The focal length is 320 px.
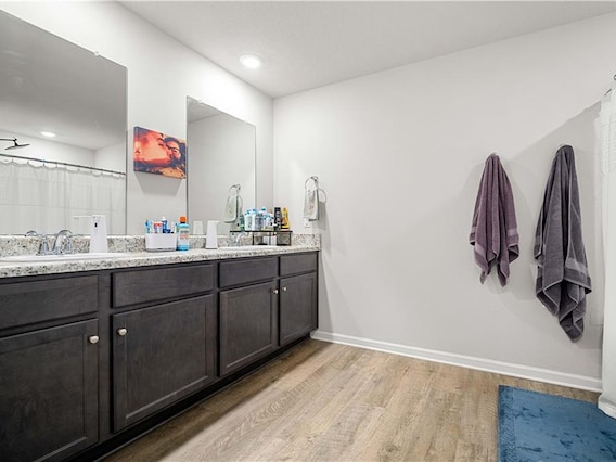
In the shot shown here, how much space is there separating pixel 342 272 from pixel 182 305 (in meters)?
1.61

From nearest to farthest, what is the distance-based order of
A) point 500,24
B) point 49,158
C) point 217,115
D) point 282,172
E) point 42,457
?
point 42,457, point 49,158, point 500,24, point 217,115, point 282,172

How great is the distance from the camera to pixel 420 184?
8.78 ft

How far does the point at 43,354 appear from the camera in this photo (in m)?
1.26

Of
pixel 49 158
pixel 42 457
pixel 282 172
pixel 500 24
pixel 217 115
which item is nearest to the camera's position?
pixel 42 457

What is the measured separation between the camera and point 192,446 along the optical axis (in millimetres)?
1594

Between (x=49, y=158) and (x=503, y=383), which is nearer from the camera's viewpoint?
(x=49, y=158)

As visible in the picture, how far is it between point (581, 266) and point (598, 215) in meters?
0.37

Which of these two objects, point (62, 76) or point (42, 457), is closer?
point (42, 457)

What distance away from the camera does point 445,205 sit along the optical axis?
2575 mm

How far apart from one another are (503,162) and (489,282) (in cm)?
91

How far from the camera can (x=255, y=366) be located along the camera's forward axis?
2446 millimetres

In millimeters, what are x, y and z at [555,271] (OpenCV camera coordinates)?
(1613, 264, 2041)

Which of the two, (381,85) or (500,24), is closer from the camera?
(500,24)

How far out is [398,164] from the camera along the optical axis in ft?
9.09

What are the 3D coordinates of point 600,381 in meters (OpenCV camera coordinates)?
(1.92, 0.99, 2.05)

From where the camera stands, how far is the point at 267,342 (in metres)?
2.44

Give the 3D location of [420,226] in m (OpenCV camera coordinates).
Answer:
(0.94, -0.04, 2.68)

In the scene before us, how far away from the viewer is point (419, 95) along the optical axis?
2.69 meters

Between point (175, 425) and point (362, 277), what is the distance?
5.91 feet

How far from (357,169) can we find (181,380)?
7.03ft

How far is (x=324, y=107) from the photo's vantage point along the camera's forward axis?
10.4ft

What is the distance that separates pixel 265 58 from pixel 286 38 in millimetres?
330
